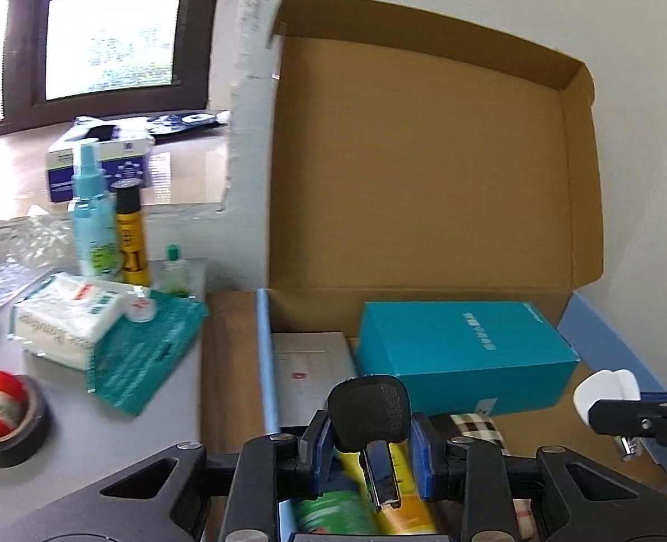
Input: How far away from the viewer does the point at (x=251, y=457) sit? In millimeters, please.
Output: 87 millimeters
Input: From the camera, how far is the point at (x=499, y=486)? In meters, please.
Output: 0.071 meters
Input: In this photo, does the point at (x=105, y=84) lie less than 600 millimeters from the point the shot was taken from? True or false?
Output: False
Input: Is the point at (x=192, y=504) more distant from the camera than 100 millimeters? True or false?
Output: False
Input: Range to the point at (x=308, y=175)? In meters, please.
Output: 0.351 meters
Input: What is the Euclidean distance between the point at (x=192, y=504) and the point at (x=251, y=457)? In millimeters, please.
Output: 18 millimeters
